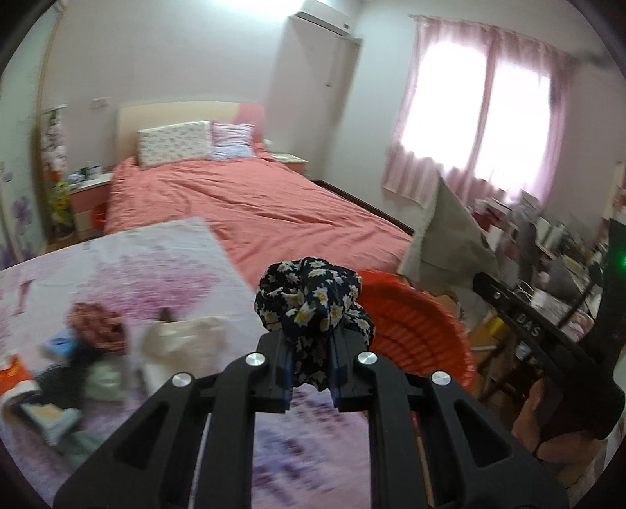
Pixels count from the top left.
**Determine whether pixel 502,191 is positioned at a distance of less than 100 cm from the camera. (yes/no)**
no

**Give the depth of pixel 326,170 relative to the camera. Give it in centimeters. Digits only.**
318.4

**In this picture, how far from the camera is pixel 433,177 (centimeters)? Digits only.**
208.1

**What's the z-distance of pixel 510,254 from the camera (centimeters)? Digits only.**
139.2

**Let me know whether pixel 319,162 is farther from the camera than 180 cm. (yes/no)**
yes

